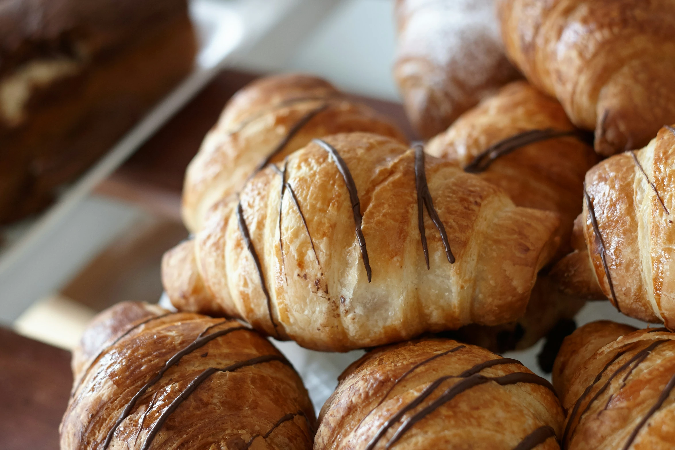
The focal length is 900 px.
Which is further off, the golden brown croissant at pixel 362,249 or point 208,185?

Point 208,185.

Checking: how far is point 576,282 from my camera right now?

31.9 cm.

please estimate depth for point 470,256

30.7 cm.

Estimate the real-world distance between the golden brown croissant at pixel 362,249 and point 470,256.

3.8 cm.

please estimate depth for point 512,228

31.5 cm.

